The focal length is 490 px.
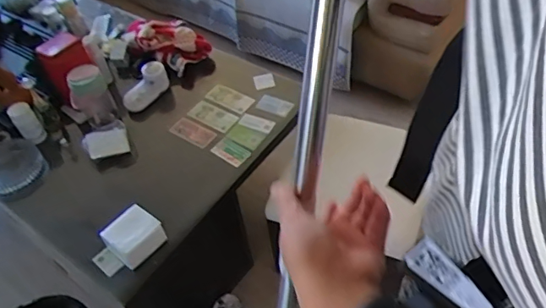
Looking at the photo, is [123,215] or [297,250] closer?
[297,250]

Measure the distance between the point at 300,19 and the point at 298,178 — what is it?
4.782 feet

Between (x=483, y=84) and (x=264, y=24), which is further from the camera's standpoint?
(x=264, y=24)

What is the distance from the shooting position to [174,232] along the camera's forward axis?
1028 mm

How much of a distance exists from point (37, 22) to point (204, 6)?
76.7cm

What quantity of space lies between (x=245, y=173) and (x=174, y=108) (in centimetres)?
35.3

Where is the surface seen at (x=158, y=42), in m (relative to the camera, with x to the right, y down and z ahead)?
(-0.322, -0.312, 1.369)

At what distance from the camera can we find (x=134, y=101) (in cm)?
128.1

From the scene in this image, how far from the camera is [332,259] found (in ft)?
1.233

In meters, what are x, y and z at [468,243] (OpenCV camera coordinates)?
(0.138, 0.063, 0.344)

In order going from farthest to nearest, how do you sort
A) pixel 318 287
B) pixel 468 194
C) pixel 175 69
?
pixel 175 69 > pixel 318 287 > pixel 468 194

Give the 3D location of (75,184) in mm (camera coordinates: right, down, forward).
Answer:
(-520, 81, 1285)

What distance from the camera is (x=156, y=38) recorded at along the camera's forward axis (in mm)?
1367

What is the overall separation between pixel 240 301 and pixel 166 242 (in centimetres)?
40.7

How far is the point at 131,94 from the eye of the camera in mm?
1268

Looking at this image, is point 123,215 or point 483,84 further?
point 123,215

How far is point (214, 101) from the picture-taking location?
132.6 cm

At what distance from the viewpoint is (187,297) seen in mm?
1295

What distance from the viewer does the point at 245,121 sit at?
1258 millimetres

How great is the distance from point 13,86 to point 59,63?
0.142 meters

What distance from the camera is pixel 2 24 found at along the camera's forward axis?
1512 millimetres

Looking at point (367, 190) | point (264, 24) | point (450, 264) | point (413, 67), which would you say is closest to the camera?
point (450, 264)

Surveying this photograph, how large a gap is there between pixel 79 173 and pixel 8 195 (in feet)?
0.700
